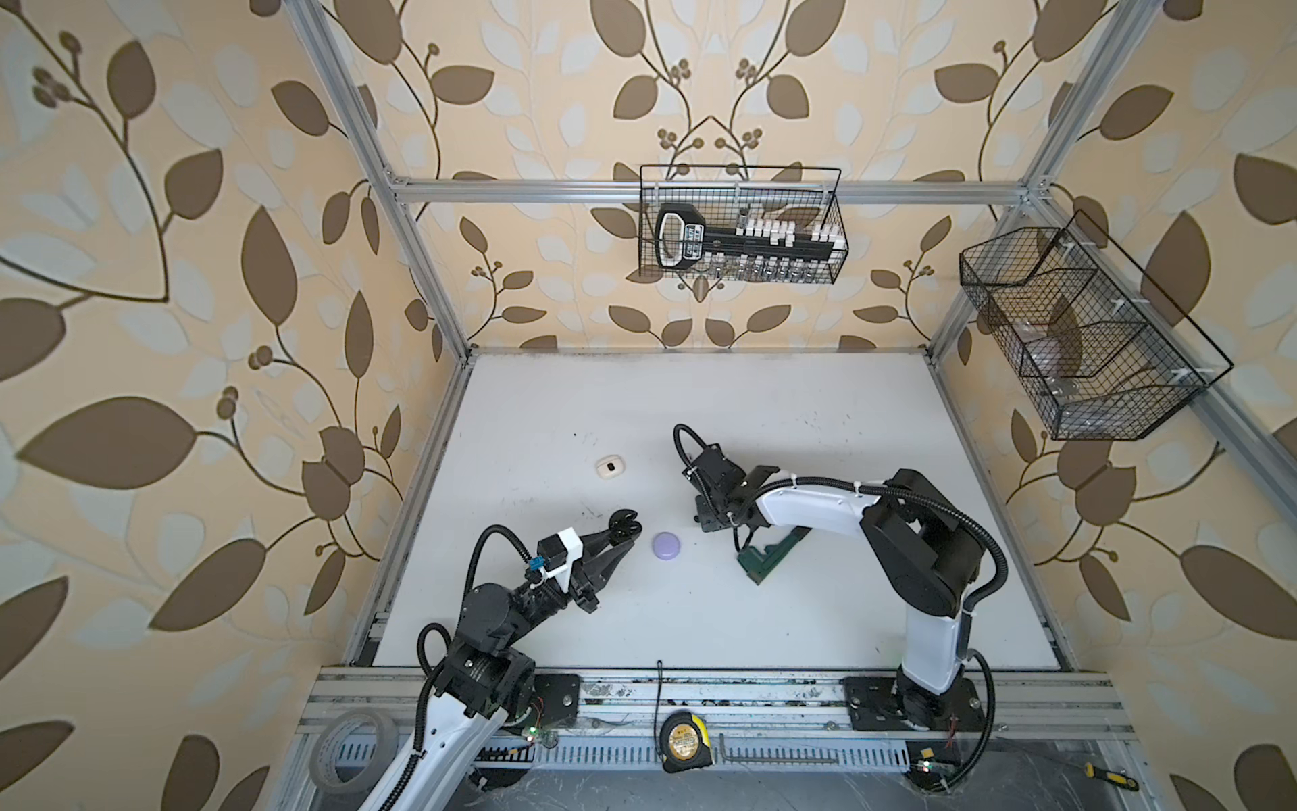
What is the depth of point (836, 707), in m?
0.757
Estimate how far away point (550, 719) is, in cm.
73.5
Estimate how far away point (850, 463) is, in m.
1.034
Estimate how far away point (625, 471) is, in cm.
101.7
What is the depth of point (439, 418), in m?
1.164
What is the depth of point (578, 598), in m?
0.628
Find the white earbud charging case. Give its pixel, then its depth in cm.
(607, 468), 99.1 cm
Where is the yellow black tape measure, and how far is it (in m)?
(684, 742), 0.690 m
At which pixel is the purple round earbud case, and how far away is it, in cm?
(666, 546), 90.1 cm
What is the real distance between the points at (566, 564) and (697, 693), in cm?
34.2
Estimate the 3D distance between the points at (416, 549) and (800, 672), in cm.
70.6
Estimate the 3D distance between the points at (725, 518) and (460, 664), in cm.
38.1
